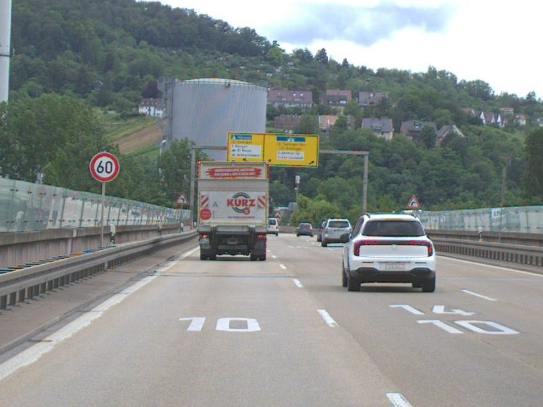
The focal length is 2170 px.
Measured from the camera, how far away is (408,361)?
24036 millimetres

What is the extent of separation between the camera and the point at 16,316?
3083cm

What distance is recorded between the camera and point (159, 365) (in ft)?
75.2

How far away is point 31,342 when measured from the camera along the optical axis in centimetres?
2541

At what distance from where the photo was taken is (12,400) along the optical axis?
1830cm

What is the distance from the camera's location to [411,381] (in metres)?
20.5

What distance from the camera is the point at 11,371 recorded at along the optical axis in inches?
853

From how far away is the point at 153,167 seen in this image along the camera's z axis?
5515 centimetres

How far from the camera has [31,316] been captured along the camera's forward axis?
3133 centimetres

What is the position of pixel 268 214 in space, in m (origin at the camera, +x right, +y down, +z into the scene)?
(-0.11, 0.40, 76.39)
